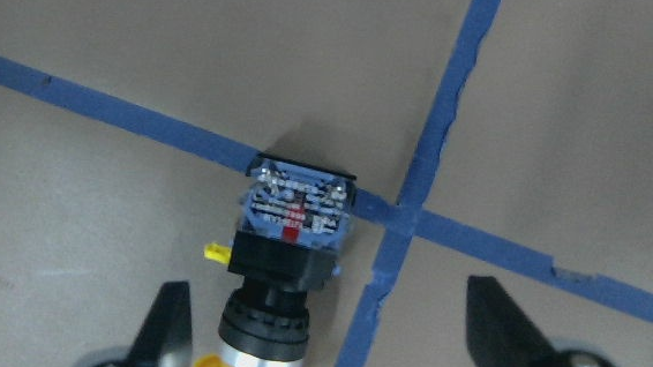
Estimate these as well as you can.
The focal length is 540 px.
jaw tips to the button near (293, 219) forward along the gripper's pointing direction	0.5 centimetres
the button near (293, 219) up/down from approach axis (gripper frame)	up 2.2 centimetres
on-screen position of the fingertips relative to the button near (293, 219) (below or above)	below
